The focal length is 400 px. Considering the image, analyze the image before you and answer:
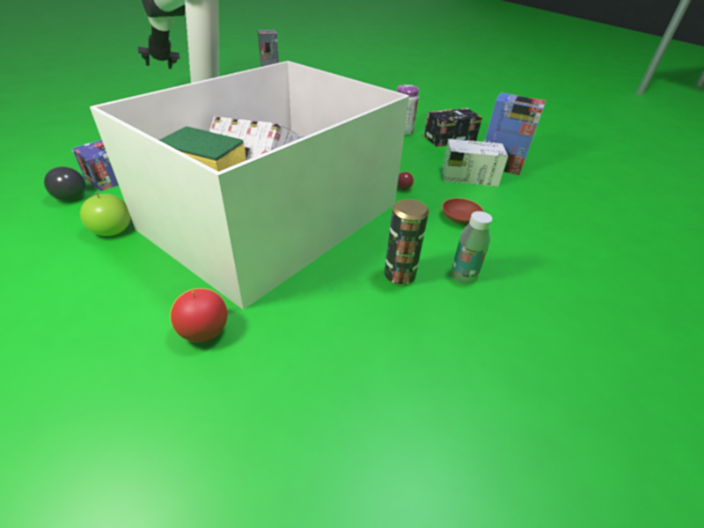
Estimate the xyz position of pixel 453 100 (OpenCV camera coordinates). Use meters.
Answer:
(0.350, -0.562, 1.366)

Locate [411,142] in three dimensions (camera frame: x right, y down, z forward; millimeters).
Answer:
(162, -333, 1082)

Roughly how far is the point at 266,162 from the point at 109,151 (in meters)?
0.302

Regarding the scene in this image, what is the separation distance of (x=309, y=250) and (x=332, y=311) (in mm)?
121

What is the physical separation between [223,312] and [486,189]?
25.55 inches

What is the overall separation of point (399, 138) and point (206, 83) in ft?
1.171

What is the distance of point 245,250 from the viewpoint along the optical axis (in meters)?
0.536

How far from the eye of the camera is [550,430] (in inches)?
18.32

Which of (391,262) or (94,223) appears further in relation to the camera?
(94,223)

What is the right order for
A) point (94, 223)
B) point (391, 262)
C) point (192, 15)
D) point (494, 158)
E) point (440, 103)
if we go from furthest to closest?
point (440, 103) > point (494, 158) > point (192, 15) > point (94, 223) > point (391, 262)

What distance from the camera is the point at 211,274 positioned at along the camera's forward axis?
0.598 m

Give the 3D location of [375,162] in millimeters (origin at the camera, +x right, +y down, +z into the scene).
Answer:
(41, -179, 699)

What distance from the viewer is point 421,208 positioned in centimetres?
57.4

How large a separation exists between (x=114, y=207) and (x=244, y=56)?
1273 millimetres

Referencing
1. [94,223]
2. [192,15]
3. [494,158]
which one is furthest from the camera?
[494,158]

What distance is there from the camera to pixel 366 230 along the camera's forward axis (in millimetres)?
757

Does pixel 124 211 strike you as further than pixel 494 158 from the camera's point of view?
No

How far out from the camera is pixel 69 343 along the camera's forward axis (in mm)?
527

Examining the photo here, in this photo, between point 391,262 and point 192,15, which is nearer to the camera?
point 391,262

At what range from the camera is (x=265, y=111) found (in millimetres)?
832

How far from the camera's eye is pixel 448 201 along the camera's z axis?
81.4cm

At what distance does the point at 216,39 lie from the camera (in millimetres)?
771

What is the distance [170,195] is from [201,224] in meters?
0.068
